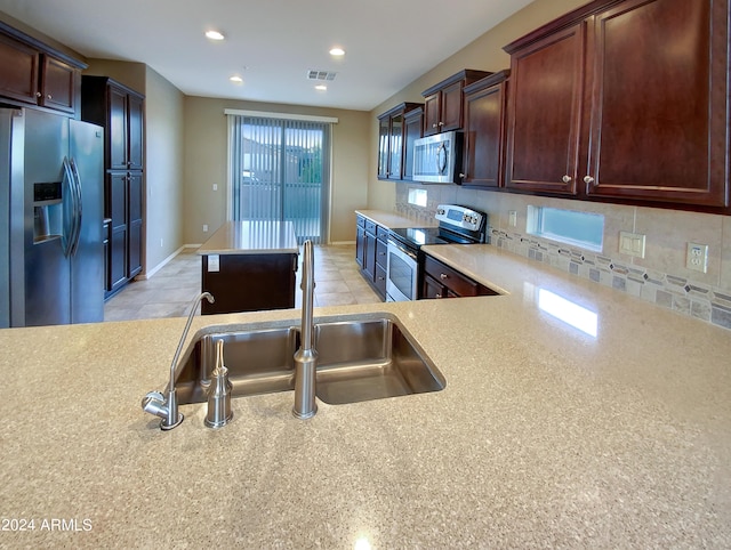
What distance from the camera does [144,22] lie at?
12.6 feet

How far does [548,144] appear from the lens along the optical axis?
2068 millimetres

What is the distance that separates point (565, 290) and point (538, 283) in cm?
15

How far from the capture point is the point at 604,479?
0.73m

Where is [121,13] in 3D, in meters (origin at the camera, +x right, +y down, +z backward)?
(-2.09, -2.25, -3.63)

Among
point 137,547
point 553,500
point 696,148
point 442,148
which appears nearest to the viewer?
point 137,547

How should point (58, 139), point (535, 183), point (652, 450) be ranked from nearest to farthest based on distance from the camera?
point (652, 450) → point (535, 183) → point (58, 139)

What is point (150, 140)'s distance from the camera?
5.61 meters

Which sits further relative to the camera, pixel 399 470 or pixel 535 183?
pixel 535 183

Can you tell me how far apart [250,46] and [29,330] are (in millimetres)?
4022

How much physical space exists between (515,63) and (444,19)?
1.50 metres

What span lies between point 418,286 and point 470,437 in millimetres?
2474

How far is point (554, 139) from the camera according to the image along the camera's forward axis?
79.7 inches

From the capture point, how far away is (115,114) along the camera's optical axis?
14.9 feet

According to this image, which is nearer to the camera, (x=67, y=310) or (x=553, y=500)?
(x=553, y=500)

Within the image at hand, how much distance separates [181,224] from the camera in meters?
7.49

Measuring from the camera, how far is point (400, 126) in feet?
16.6

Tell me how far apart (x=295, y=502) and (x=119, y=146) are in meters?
5.08

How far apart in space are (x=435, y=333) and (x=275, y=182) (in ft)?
23.3

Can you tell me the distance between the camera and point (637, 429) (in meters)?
0.89

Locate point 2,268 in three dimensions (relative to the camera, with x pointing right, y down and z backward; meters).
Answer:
(-1.95, -0.03, -2.28)

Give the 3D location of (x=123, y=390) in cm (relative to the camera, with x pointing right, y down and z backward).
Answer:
(-55, 26, -96)

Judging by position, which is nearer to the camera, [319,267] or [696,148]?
[696,148]
